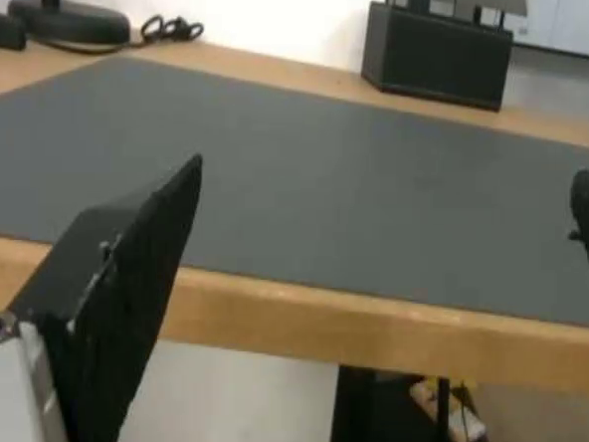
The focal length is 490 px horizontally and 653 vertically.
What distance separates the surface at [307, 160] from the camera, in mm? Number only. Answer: 367
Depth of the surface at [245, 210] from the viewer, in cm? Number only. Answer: 27.5
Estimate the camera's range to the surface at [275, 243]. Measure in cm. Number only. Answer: 24.7
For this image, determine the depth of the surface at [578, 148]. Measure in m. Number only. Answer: 0.557
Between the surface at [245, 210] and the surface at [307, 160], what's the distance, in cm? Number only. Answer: 10.4
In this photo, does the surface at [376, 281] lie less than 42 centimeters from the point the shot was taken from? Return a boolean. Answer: true
